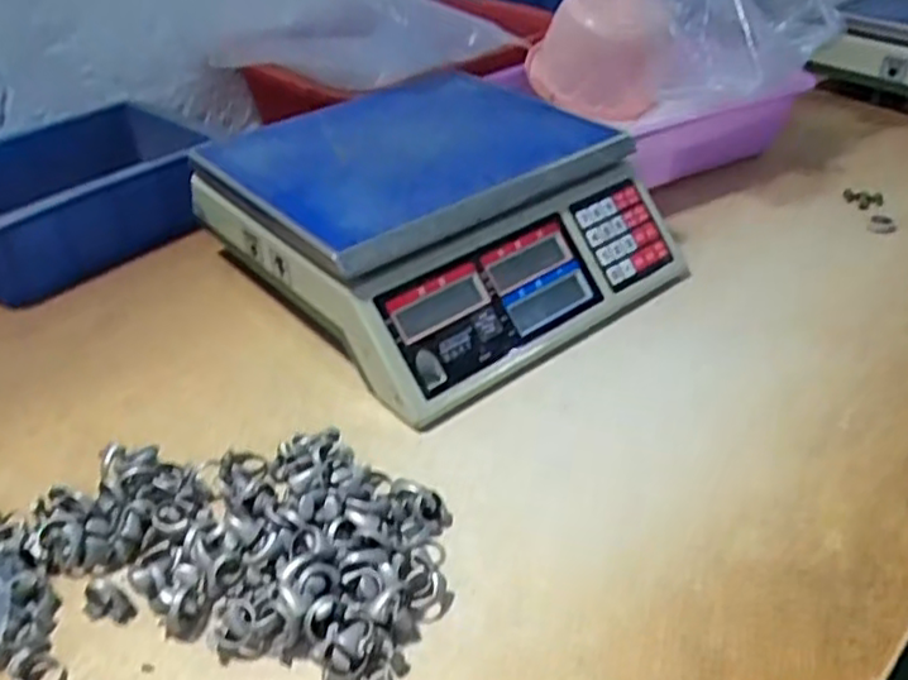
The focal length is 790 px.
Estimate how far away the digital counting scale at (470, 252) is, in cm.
63.9
